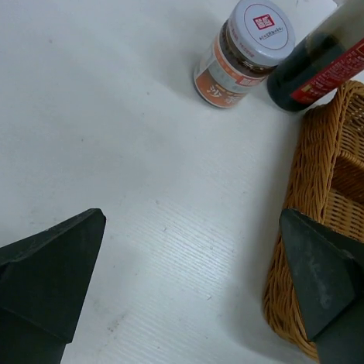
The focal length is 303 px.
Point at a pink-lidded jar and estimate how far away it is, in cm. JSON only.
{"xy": [244, 51], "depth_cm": 24.9}
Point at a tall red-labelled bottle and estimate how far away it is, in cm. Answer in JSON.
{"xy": [346, 54], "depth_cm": 27.5}
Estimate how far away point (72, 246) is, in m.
0.116
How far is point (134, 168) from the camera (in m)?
0.276
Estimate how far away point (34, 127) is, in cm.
25.1
